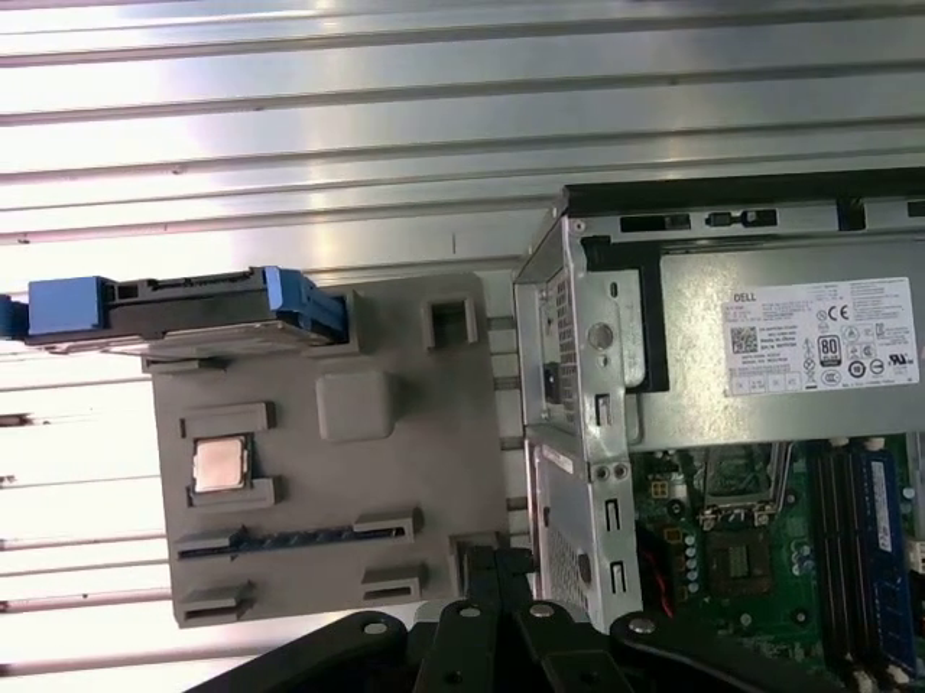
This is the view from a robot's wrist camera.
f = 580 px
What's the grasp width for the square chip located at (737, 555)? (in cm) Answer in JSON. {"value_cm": 4.2}
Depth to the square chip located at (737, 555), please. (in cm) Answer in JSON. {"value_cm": 35.8}
